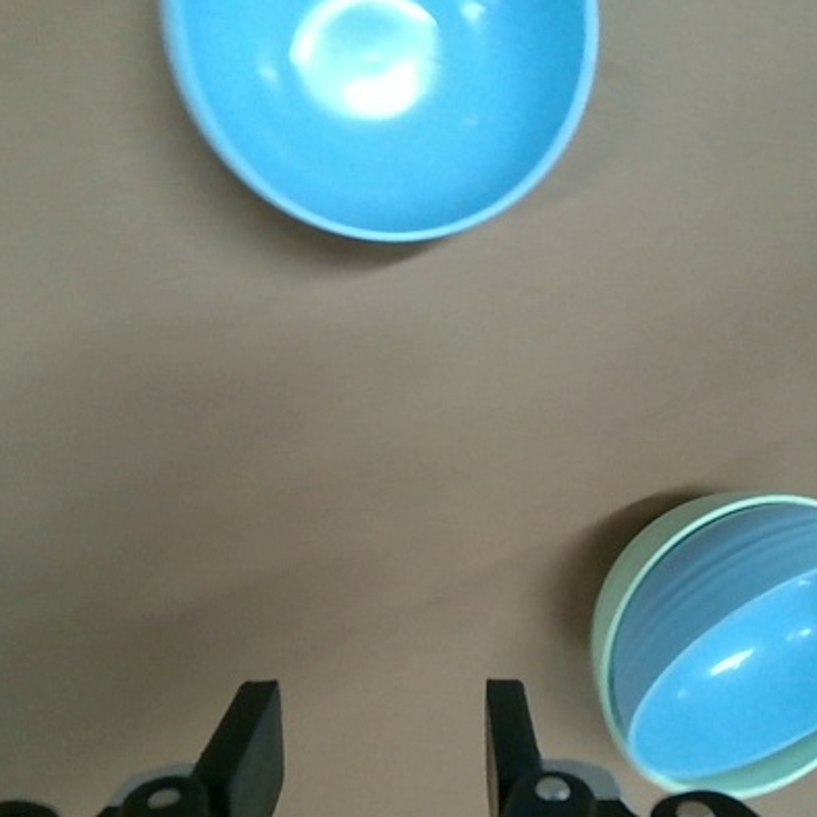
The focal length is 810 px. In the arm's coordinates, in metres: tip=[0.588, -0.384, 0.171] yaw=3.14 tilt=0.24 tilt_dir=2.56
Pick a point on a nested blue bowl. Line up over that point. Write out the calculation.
Nested blue bowl: at (776, 670)
Going straight down, the gripper lands at: (321, 480)
Offset right in the image ≈ 0.191 m
Offset up in the image ≈ -0.093 m
Image right, in the arm's axes = (cos(yaw), sin(yaw)) = (cos(3.14), sin(3.14)) = (-1.000, 0.002)
Image up, in the arm's axes = (-sin(yaw), cos(yaw)) = (-0.002, -1.000)
Move = offset right × image right + offset up × image up = 0.191 × (-1.000, 0.002) + (-0.093) × (-0.002, -1.000) = (-0.191, 0.093) m
Goal = tip + move = (0.588, -0.384) + (-0.191, 0.093) = (0.397, -0.291) m
Distance to move = √((-0.191)² + 0.093²) = 0.212 m
Lined up before the move (within 0.02 m)? 0.212 ≥ 0.02, so no
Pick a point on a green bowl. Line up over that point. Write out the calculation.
Green bowl: at (612, 618)
Going straight down, the gripper lands at: (321, 480)
Offset right in the image ≈ 0.108 m
Offset up in the image ≈ -0.052 m
Image right, in the arm's axes = (cos(yaw), sin(yaw)) = (cos(3.14), sin(3.14)) = (-1.000, 0.002)
Image up, in the arm's axes = (-sin(yaw), cos(yaw)) = (-0.002, -1.000)
Move = offset right × image right + offset up × image up = 0.108 × (-1.000, 0.002) + (-0.052) × (-0.002, -1.000) = (-0.108, 0.052) m
Goal = tip + move = (0.588, -0.384) + (-0.108, 0.052) = (0.480, -0.332) m
Distance to move = √((-0.108)² + 0.052²) = 0.120 m
Lined up before the move (within 0.02 m)? 0.120 ≥ 0.02, so no
